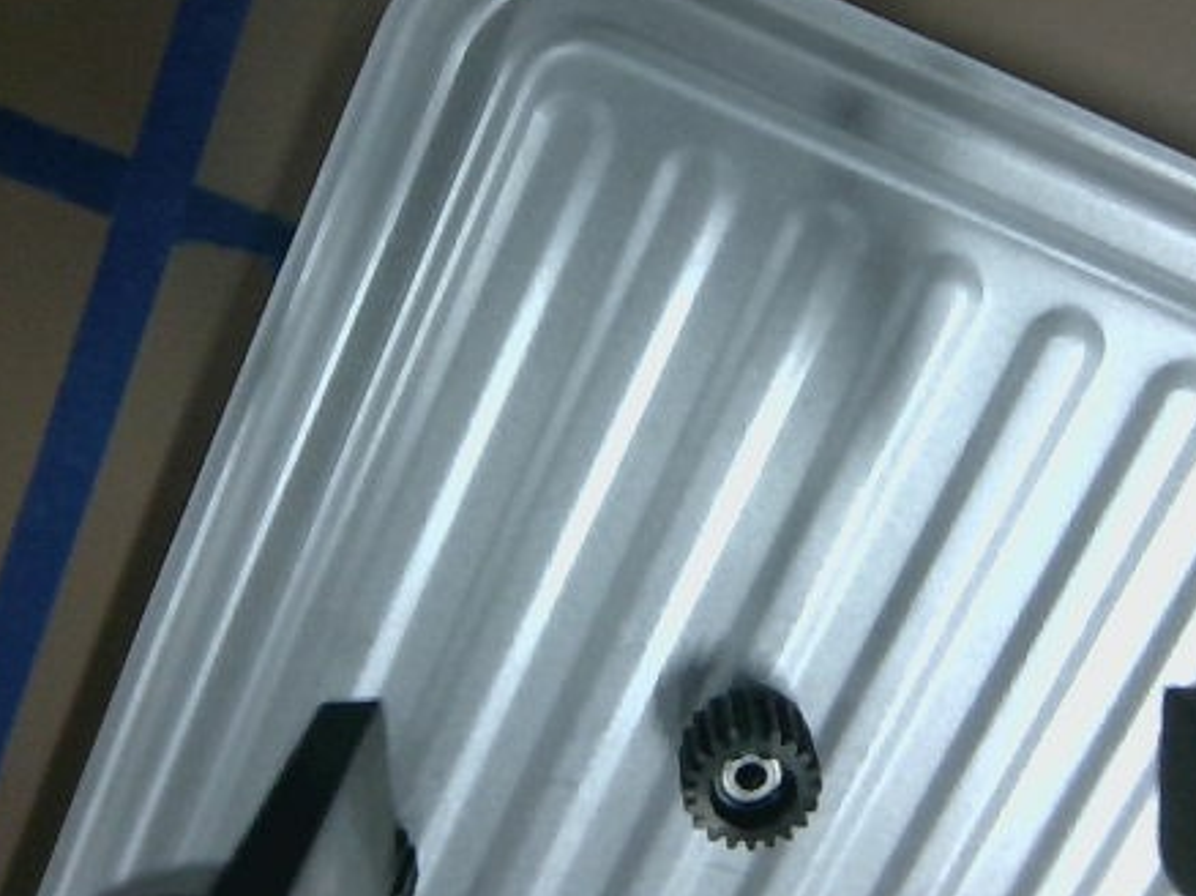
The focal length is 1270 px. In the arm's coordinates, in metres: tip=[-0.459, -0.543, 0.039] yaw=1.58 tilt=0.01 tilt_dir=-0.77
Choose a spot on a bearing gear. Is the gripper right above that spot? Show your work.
Bearing gear: at (749, 758)
Going straight down, the gripper lands at: (751, 604)
Gap right in the image ≈ -0.001 m
Gap up in the image ≈ -0.021 m
Image right, in the arm's axes = (cos(yaw), sin(yaw)) = (cos(1.58), sin(1.58)) = (-0.009, 1.000)
Image up, in the arm's axes = (-sin(yaw), cos(yaw)) = (-1.000, -0.009)
Move = gap right × image right + gap up × image up = -0.001 × (-0.009, 1.000) + (-0.021) × (-1.000, -0.009) = (0.021, -0.001) m
Goal = tip + move = (-0.459, -0.543) + (0.021, -0.001) = (-0.438, -0.544) m
Length of the move = √(0.021² + (-0.001)²) = 0.021 m
Lined up (within 0.02 m)? 0.021 ≥ 0.02, so no
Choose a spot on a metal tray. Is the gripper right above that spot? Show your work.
Metal tray: at (724, 334)
Going straight down, the gripper lands at: (751, 604)
Gap right in the image ≈ -0.004 m
Gap up in the image ≈ 0.044 m
Image right, in the arm's axes = (cos(yaw), sin(yaw)) = (cos(1.58), sin(1.58)) = (-0.009, 1.000)
Image up, in the arm's axes = (-sin(yaw), cos(yaw)) = (-1.000, -0.009)
Move = gap right × image right + gap up × image up = -0.004 × (-0.009, 1.000) + 0.044 × (-1.000, -0.009) = (-0.044, -0.004) m
Goal = tip + move = (-0.459, -0.543) + (-0.044, -0.004) = (-0.503, -0.547) m
Length of the move = √((-0.044)² + (-0.004)²) = 0.044 m
Lined up (within 0.02 m)? 0.044 ≥ 0.02, so no
